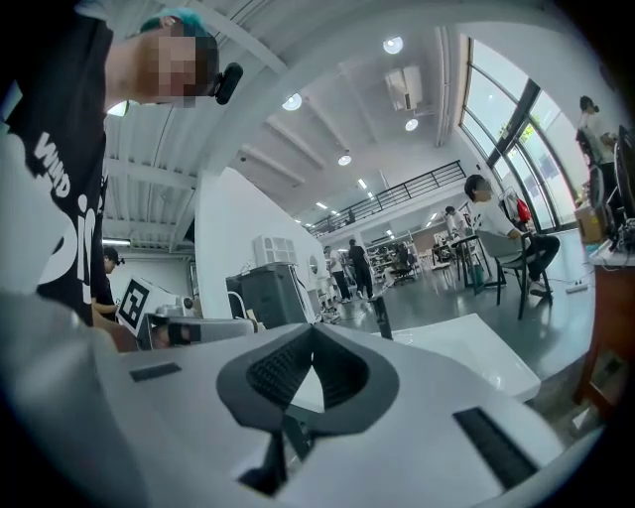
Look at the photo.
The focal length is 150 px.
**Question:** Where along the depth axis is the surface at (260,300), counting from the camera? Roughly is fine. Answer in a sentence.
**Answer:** I'd say 1.4m.

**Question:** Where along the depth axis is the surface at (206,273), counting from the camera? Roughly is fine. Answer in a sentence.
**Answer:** I'd say 1.2m.

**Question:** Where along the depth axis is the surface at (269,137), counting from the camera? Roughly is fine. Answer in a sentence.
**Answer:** I'd say 4.4m.

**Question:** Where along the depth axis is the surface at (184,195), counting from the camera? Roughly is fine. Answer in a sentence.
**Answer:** I'd say 1.8m.

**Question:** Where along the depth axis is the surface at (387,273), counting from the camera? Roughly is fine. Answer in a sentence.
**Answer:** I'd say 4.3m.

